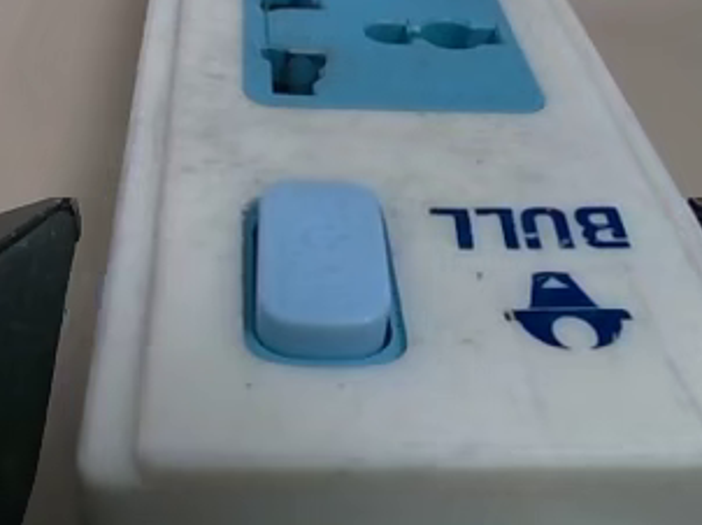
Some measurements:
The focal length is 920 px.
<question>Estimate the offset from the camera to the pale blue switch in cm, expressed along x forward, y left, z up.</question>
<answer>7.5, -0.3, -0.9</answer>
